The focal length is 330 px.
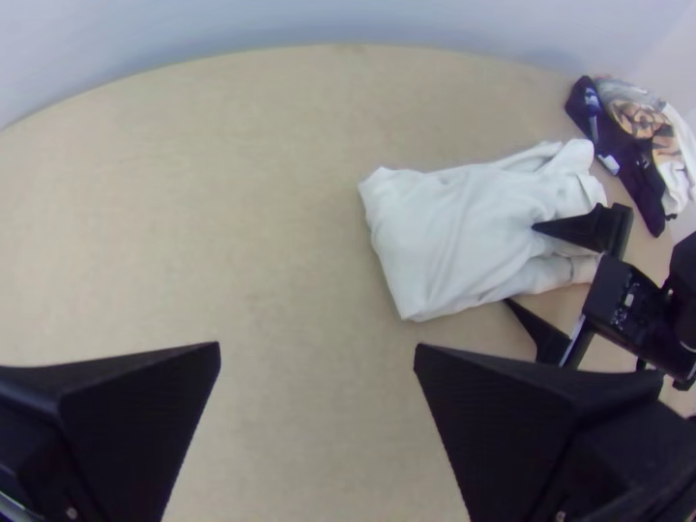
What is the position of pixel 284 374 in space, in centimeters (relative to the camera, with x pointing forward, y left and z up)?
(25.3, 5.0, -9.1)

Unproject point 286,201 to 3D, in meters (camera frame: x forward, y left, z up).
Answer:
(0.297, 0.055, 0.054)

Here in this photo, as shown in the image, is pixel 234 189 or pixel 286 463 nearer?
pixel 286 463

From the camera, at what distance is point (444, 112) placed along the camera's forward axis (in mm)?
370

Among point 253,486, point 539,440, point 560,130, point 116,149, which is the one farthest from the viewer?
point 560,130

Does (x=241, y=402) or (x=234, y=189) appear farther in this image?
(x=234, y=189)

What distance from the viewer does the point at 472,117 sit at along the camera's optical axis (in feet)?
1.239

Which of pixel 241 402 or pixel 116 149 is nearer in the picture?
pixel 241 402

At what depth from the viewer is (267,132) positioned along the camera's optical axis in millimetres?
316

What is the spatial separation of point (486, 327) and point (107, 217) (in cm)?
38.2

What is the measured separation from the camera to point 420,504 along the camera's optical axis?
23.8 centimetres

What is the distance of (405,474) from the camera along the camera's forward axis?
0.803 ft

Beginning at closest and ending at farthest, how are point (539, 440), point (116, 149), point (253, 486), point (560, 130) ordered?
point (539, 440)
point (253, 486)
point (116, 149)
point (560, 130)

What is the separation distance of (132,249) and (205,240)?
7.1 centimetres

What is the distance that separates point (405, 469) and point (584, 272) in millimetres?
288

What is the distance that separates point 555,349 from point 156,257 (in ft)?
1.203

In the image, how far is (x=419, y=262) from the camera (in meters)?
0.274

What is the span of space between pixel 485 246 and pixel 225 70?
34.7 centimetres

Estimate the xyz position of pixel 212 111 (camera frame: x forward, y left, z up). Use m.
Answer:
(0.313, 0.143, 0.163)

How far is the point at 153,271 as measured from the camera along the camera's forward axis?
0.256 meters

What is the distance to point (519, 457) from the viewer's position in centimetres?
5.5

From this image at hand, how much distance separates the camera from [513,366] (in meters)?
0.069

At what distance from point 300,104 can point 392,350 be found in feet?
0.880
